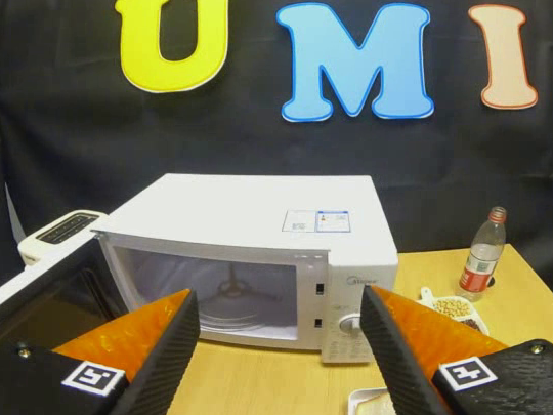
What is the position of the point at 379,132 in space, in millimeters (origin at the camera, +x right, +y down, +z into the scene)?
(232, -184, 690)

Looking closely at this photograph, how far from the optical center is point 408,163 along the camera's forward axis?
70.8cm

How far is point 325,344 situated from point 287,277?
0.180 meters

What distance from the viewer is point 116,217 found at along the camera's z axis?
1.523ft

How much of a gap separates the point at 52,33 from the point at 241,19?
0.551m

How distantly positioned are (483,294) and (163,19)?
979 millimetres

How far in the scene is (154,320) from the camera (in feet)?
0.398

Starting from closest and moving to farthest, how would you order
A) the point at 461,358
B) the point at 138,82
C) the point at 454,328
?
the point at 461,358
the point at 454,328
the point at 138,82

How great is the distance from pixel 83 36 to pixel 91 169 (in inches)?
16.09

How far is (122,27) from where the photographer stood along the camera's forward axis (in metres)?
0.614

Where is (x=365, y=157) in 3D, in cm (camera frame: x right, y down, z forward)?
(20.2, -12.5, 71.7)

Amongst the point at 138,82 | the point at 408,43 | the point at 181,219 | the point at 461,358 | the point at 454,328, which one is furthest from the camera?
the point at 138,82

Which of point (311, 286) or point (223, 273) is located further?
point (223, 273)

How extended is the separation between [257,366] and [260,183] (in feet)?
1.209

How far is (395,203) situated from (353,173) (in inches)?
5.29

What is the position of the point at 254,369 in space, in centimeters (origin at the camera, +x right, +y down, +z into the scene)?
(-3.5, 30.3, 47.3)

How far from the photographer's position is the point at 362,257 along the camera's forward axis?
35.5 centimetres

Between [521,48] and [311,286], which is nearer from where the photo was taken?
[311,286]

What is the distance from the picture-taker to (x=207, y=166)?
2.487 ft

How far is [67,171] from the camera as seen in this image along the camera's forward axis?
2.525 ft

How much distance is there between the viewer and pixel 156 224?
444 millimetres

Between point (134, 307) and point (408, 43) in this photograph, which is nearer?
point (134, 307)

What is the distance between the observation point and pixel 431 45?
0.589 m
